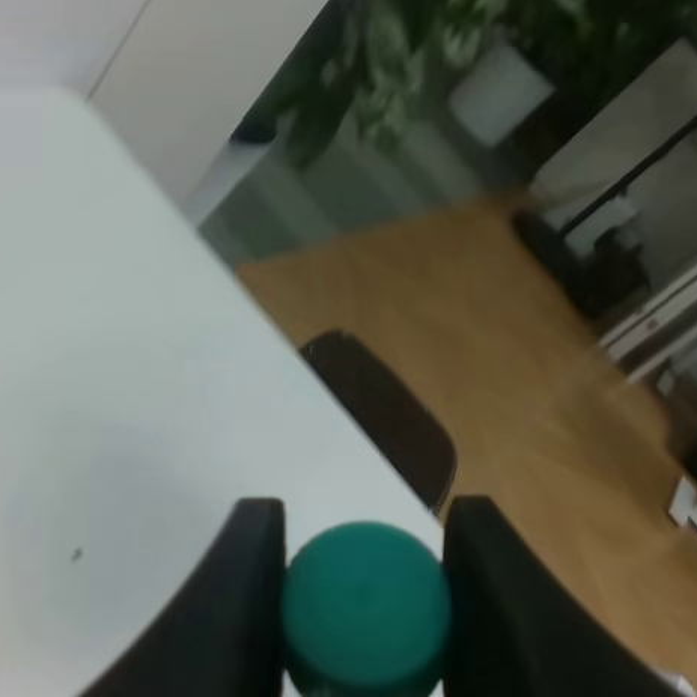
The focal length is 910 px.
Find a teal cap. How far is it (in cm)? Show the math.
Location: (366, 602)
Endpoints: (282, 609), (449, 609)
Size in the image = 449 - 282 = 167 px
Physical size ~ 1.9 cm
Distance = focal length * physical size / size in the image = 910 * 1.9 / 167 = 10.4 cm
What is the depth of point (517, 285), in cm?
334.6
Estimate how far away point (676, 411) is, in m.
3.56
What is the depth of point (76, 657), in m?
0.47
